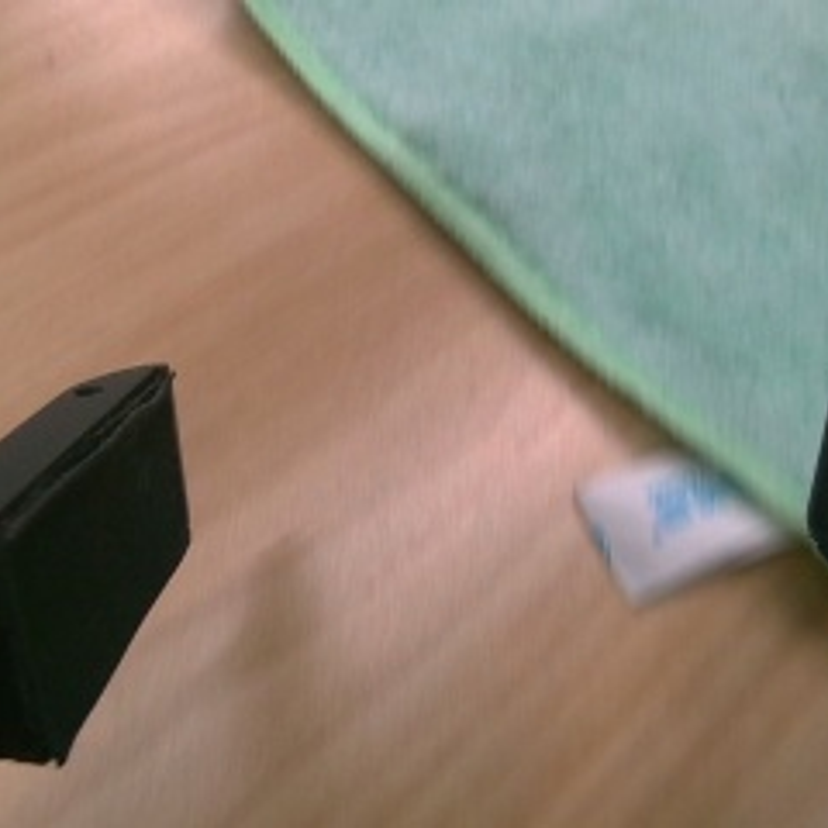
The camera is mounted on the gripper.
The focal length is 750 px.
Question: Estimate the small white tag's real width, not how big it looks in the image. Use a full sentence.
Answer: The physical width of the small white tag comes out to 2.6 centimetres.

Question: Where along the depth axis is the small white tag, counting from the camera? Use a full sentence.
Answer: The camera sees the small white tag at a depth of 12.7 centimetres.

